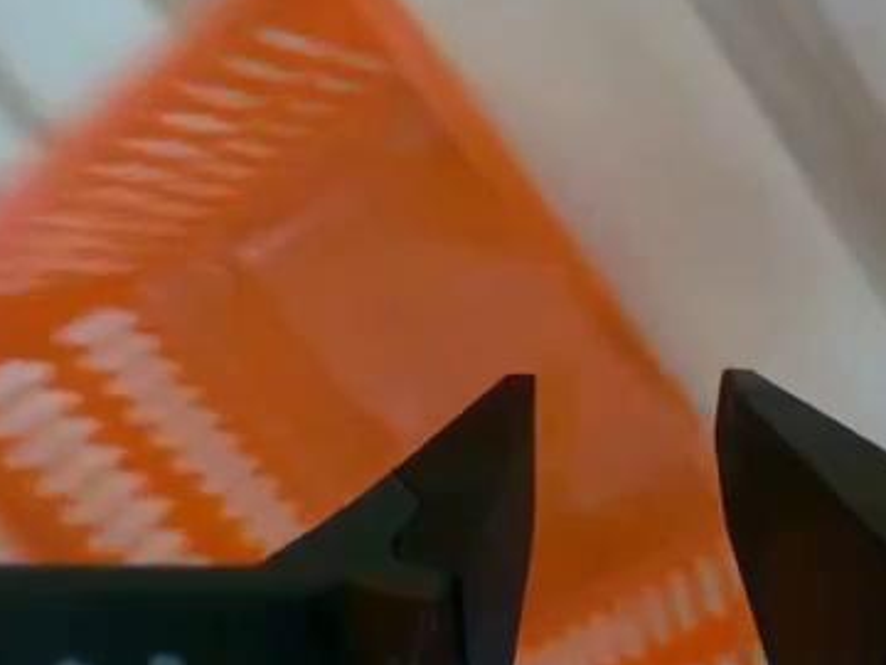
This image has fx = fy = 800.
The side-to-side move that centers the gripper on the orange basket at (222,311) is 3.3 inches to the left.
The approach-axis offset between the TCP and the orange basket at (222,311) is 2.6 inches.
